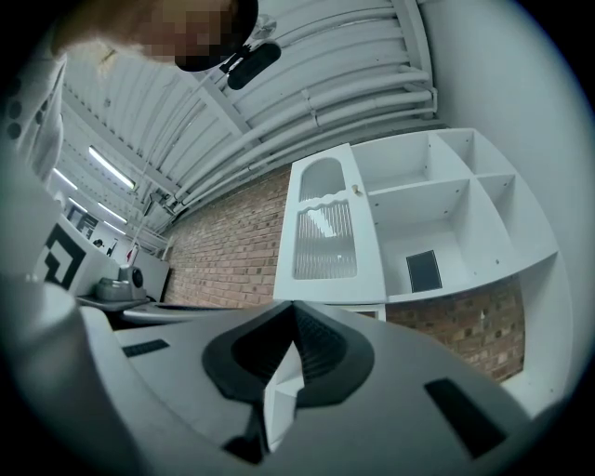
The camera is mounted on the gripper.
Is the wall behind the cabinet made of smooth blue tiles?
No, it is brick.
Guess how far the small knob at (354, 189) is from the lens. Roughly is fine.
approximately 16 inches
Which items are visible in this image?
Gripper, white cabinet, wall, ceiling pipes, ceiling lights, part of a person
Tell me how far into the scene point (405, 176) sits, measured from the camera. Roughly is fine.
approximately 24 inches
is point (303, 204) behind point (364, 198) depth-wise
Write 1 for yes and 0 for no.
1
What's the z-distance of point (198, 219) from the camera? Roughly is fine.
approximately 72 inches
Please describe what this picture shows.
A fisheye view over a gripper shows a white cabinet with an open glass-paned door and several compartments, in a room with a white ceiling and exposed pipes.
